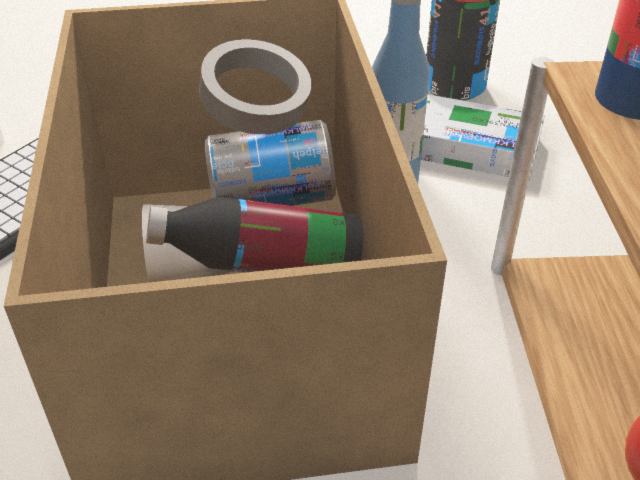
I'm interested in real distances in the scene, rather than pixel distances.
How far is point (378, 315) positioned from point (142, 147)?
1.396 ft

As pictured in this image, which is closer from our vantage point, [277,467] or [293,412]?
[293,412]

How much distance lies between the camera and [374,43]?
44.83 inches

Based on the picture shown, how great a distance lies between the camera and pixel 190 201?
0.864 m

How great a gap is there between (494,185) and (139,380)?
0.516 metres

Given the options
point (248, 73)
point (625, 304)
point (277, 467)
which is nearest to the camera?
point (277, 467)

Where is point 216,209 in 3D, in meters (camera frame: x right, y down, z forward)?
(-0.082, -0.024, 0.628)

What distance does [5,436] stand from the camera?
0.643m

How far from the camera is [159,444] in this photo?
55.8 centimetres

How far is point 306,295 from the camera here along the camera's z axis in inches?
18.88

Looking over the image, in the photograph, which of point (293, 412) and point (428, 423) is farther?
point (428, 423)

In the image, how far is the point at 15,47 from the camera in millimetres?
1131

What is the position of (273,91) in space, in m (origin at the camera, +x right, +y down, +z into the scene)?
(-0.048, -0.153, 0.811)

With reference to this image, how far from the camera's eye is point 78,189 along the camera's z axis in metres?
0.670

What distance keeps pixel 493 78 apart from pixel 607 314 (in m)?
0.447

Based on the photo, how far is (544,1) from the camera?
4.071 feet

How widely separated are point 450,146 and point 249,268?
0.355 meters
